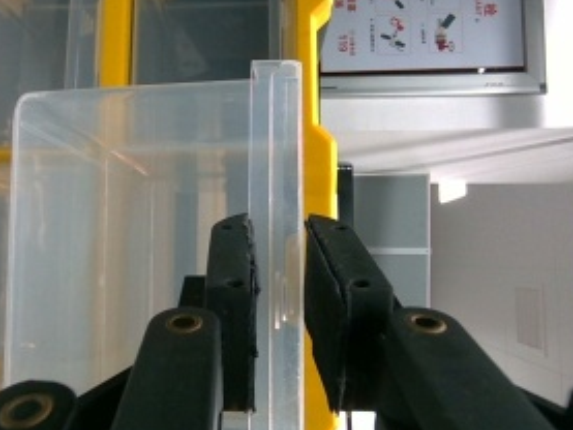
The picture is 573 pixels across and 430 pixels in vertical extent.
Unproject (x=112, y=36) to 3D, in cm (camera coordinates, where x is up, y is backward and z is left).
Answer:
(8.8, -21.4, 8.5)

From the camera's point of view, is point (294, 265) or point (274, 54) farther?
point (274, 54)

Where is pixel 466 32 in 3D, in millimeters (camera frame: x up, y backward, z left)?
(571, -1473, -556)

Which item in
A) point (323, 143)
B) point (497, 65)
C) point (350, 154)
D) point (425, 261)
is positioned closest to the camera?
point (323, 143)

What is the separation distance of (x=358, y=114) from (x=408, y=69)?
0.204 metres

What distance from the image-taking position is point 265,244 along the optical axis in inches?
3.49

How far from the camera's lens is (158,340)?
6.6cm

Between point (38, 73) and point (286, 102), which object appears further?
point (38, 73)

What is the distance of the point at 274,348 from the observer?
0.281ft

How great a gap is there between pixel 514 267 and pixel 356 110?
1234 millimetres

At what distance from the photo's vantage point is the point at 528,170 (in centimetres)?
198.8

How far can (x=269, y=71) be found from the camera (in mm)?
91

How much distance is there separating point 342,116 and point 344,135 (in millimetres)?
78

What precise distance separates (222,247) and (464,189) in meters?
2.439

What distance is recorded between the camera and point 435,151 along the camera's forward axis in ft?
5.740

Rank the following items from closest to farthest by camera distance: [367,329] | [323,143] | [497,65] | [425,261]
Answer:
[367,329], [323,143], [497,65], [425,261]

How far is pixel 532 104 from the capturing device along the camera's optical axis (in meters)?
1.459

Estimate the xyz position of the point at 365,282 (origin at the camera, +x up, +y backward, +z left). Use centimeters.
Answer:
(-1.2, -7.9, -1.3)

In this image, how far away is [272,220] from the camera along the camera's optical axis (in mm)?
89

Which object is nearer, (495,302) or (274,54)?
(274,54)

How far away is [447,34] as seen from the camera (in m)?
1.473

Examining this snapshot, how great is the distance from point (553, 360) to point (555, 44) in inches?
52.17

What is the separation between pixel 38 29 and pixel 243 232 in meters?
0.202
